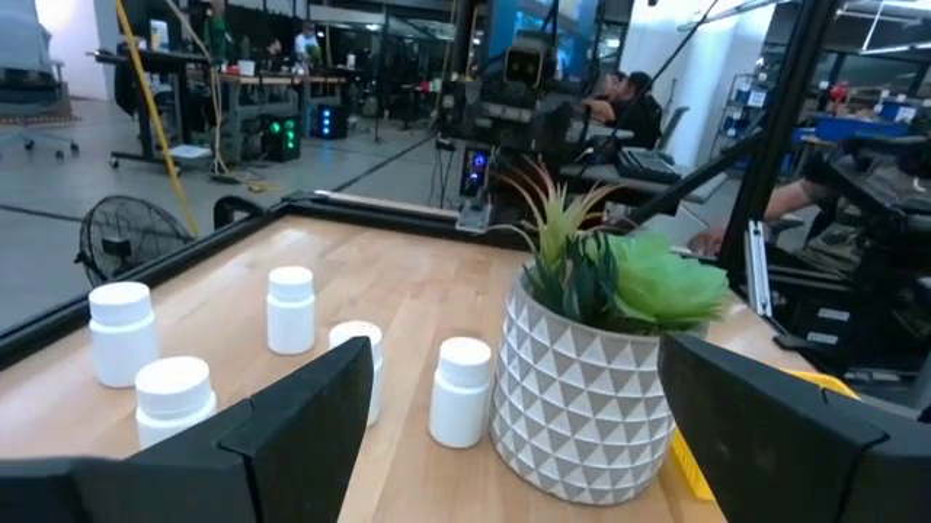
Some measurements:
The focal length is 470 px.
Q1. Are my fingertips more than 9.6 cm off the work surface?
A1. yep

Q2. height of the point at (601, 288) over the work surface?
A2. It's 14.8 cm up.

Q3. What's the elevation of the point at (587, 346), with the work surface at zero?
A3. It's 11.8 cm up.

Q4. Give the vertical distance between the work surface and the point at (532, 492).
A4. It's 0.0 cm up.

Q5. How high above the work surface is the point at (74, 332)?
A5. Its height is 0.0 cm.

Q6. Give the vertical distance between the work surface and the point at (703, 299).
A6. Its height is 15.0 cm.

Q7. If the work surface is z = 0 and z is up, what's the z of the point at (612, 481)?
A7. Its height is 2.7 cm.

